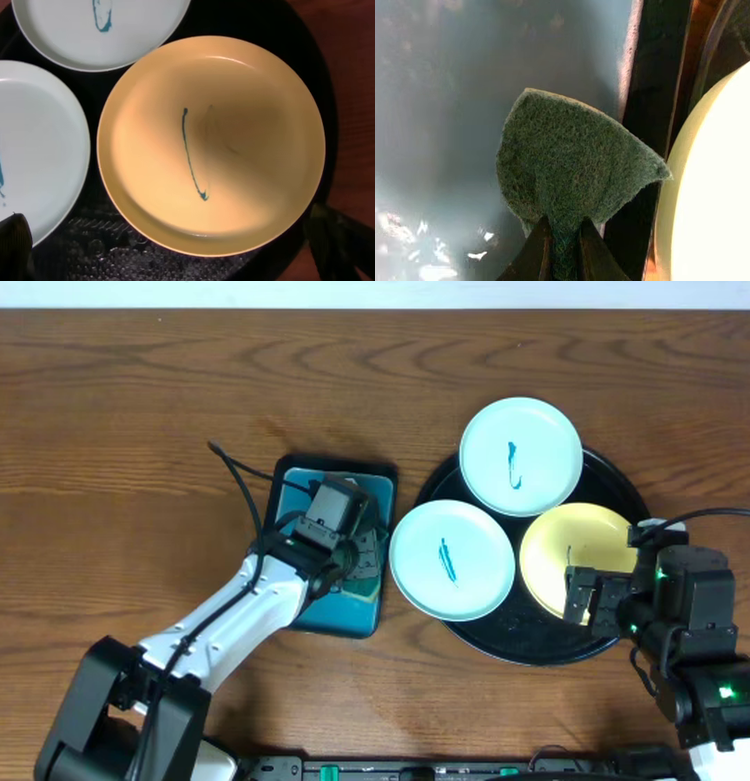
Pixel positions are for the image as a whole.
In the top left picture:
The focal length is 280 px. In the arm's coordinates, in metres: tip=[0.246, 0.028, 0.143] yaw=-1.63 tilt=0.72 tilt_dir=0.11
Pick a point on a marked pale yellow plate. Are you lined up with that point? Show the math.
Marked pale yellow plate: pixel (211, 143)
Going straight down, the gripper lands at: (186, 218)
Error right in the picture ≈ 0.023 m
Error up in the picture ≈ 0.062 m
Picture right, in the arm's axes = (cos(yaw), sin(yaw)) = (cos(-1.63), sin(-1.63)) = (-0.059, -0.998)
Picture up, in the arm's axes = (-sin(yaw), cos(yaw)) = (0.998, -0.059)
Move = error right × picture right + error up × picture up = 0.023 × (-0.059, -0.998) + 0.062 × (0.998, -0.059) = (0.061, -0.027) m
Target = tip + move = (0.246, 0.028) + (0.061, -0.027) = (0.307, 0.001) m
Length of the move = √(0.061² + (-0.027)²) = 0.067 m
Lined up (within 0.02 m)? 0.067 ≥ 0.02, so no
